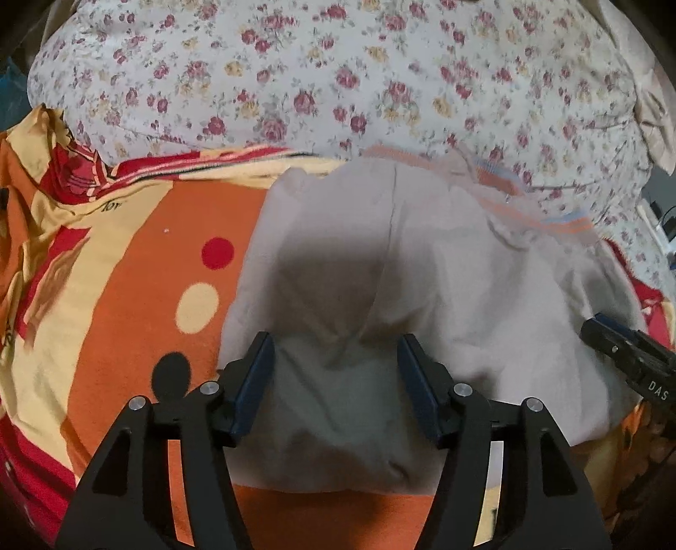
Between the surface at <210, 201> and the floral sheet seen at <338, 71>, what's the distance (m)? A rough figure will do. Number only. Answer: 0.21
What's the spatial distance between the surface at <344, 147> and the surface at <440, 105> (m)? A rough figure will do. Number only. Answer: 0.13
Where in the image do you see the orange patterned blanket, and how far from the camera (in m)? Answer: <140, 262>, 0.17m
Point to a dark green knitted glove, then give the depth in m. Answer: not visible
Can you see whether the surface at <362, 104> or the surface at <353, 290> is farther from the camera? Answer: surface at <362, 104>
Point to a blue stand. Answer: not in frame
